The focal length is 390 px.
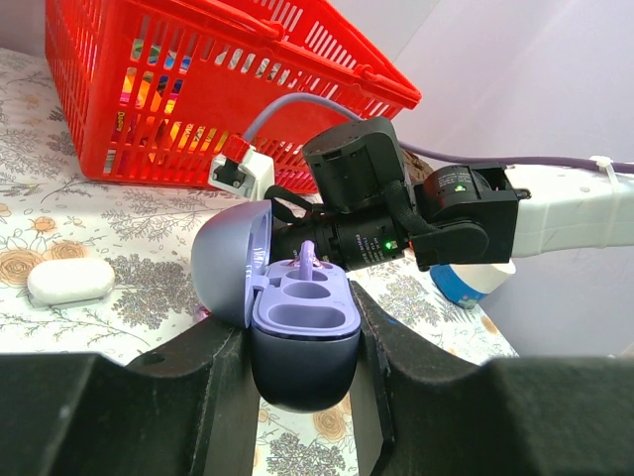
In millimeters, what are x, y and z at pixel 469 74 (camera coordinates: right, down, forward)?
(339, -353, 818)

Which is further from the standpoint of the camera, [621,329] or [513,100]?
[513,100]

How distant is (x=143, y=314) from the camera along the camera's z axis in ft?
1.21

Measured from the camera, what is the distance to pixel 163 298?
39.3cm

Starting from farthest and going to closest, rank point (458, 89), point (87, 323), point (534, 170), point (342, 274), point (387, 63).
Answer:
point (458, 89)
point (387, 63)
point (87, 323)
point (534, 170)
point (342, 274)

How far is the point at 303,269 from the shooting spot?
11.9 cm

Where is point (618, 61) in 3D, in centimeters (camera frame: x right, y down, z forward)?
(51.6, -29.9, 64.1)

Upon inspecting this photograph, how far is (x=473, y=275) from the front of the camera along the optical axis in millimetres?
683

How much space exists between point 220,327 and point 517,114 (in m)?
0.83

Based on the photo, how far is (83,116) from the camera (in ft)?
1.30

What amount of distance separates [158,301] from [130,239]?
82 millimetres

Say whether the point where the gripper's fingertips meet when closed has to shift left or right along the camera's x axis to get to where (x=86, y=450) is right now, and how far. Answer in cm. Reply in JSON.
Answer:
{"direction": "left", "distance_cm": 1.9}

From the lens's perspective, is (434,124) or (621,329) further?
(434,124)

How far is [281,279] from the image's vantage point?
115mm

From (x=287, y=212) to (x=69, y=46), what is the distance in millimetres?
305

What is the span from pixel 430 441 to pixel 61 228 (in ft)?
1.39

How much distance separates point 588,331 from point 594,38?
1.679 ft

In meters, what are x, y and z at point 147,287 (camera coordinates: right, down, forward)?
(-0.165, 0.046, 0.393)

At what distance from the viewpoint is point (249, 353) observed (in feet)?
0.33

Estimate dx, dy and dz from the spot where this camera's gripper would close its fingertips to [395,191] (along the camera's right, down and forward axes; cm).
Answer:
(6.6, -5.5, 14.2)

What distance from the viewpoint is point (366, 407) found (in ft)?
0.31

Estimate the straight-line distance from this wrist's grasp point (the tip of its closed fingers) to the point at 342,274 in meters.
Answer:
0.03

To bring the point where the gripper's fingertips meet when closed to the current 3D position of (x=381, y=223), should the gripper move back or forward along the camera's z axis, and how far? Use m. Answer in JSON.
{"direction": "forward", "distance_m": 0.161}

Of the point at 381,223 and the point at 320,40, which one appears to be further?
the point at 320,40

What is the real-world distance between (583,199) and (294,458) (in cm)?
32.1

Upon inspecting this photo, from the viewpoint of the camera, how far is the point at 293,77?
435 millimetres

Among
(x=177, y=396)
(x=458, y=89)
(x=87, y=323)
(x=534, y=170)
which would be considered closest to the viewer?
(x=177, y=396)
